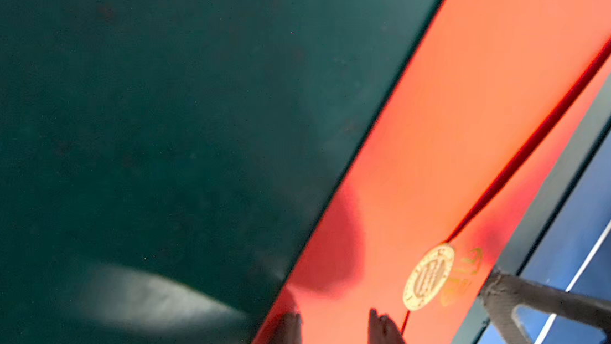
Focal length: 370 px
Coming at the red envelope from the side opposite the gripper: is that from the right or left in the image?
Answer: right
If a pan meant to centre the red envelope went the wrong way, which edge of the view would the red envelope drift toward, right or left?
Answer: right
